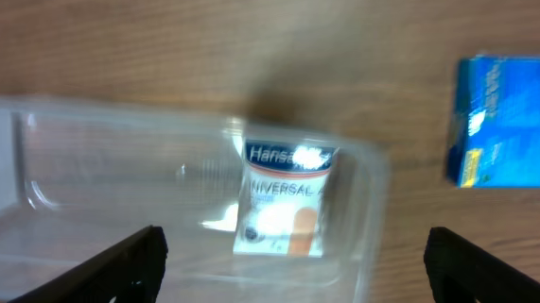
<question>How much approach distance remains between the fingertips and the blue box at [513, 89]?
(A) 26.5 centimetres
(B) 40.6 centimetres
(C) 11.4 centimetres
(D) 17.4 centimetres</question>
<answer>D</answer>
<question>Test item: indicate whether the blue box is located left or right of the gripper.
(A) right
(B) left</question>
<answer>A</answer>
